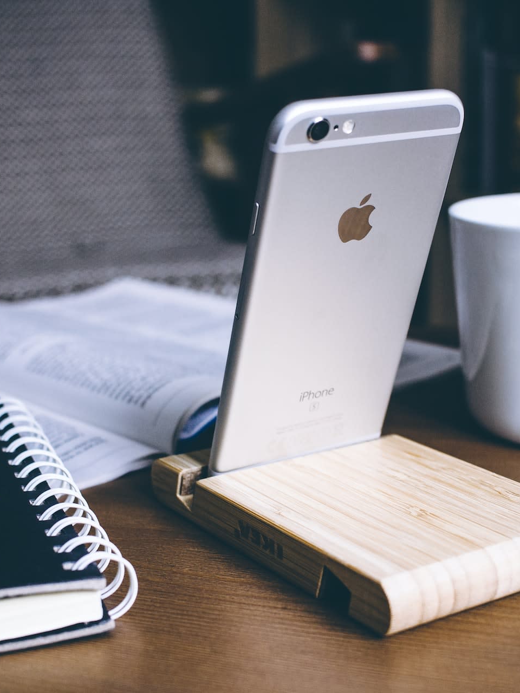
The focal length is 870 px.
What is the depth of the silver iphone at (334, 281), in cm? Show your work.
Edge pixels: (373, 94), (298, 456)
Actual size across the line of sight ~ 16.0 cm
Size in the image = sqrt((373 - 298)**2 + (456 - 94)**2) = 370 px
Depth = focal length * actual size / size in the image = 870 * 16.0 / 370 = 37.6 cm
